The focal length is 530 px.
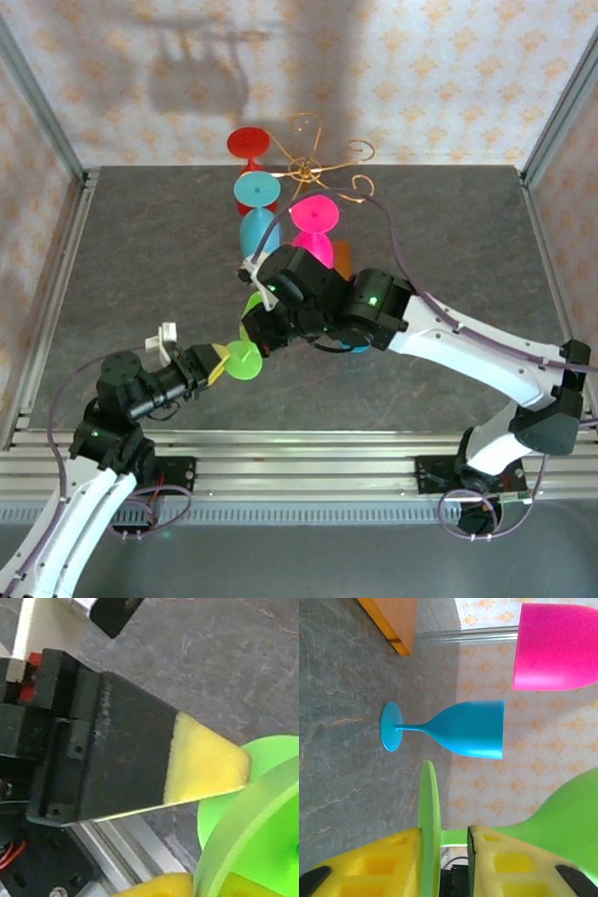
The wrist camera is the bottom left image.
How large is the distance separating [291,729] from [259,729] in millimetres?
24

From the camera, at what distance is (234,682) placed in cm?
39.4

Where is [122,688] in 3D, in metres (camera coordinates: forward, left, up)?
(0.202, 0.010, 0.023)

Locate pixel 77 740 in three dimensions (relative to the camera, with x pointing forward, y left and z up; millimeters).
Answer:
(205, 27, 3)

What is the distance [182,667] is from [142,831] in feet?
0.425

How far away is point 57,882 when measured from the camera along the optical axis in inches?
16.62

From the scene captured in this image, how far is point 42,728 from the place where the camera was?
8.00 inches

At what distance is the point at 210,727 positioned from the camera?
1.301ft

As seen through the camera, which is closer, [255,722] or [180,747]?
[180,747]

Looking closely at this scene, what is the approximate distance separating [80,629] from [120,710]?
65 mm

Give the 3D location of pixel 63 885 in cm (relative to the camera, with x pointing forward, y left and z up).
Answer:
(42.0, 6.5, -10.4)

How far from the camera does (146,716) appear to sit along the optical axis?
0.656 ft

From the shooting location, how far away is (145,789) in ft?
0.653

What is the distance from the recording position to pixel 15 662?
0.206m

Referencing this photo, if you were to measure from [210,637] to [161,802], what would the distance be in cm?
24.0

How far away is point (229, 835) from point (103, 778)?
0.122 meters

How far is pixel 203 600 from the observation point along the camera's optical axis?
41.7 centimetres

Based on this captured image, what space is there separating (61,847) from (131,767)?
0.798ft

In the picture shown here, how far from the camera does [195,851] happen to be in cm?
38.5
